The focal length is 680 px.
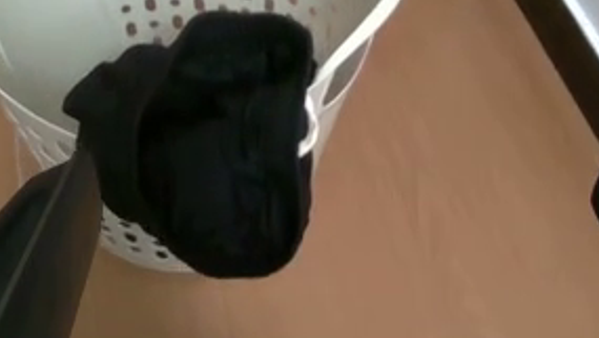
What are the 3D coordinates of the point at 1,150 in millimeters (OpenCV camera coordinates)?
(-405, -25, 937)

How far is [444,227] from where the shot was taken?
0.922m

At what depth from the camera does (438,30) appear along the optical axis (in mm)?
1143

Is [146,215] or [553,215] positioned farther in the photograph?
[553,215]

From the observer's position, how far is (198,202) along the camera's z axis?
53.9 cm

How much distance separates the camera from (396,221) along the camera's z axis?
92.2 cm

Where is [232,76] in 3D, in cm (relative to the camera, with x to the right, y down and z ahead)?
(-5.4, -7.4, 56.3)

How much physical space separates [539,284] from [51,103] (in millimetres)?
655

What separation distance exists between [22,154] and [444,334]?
0.606 m

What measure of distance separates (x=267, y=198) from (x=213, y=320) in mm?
334

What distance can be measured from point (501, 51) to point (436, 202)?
329 millimetres

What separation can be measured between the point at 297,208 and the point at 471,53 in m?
0.686

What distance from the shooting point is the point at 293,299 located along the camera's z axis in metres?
0.844

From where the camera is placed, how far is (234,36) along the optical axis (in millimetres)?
565

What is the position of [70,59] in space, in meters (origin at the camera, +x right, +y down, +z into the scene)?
(-0.290, -0.138, 0.883)

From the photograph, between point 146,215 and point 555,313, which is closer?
point 146,215

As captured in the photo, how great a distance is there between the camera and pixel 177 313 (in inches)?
32.32

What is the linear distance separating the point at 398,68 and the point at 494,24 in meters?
0.207

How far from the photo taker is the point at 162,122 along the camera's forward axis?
54.7 cm

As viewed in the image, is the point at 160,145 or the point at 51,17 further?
the point at 51,17

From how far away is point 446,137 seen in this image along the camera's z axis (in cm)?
101.1
